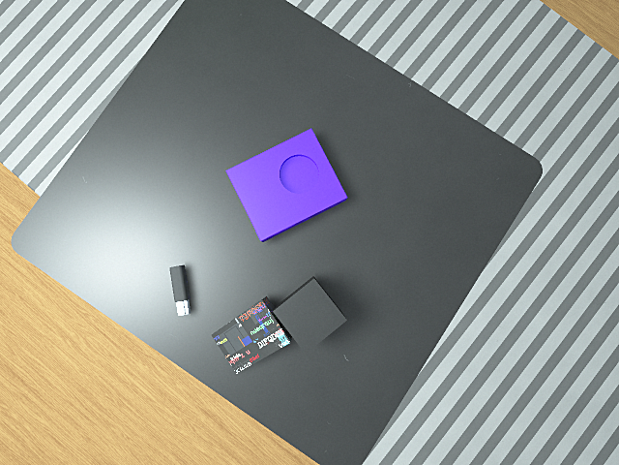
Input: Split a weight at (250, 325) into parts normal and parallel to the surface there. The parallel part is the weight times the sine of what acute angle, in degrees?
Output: 27
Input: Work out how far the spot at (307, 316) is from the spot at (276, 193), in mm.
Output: 134
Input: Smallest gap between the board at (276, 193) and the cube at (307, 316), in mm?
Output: 59
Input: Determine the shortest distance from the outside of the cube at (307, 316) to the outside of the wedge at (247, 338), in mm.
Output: 5
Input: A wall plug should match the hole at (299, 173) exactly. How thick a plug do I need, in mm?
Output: 43
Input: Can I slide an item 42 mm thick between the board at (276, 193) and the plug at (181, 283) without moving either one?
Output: yes
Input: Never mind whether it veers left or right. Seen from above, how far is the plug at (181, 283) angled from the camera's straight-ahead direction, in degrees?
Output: 10
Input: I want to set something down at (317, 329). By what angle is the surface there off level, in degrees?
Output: 0
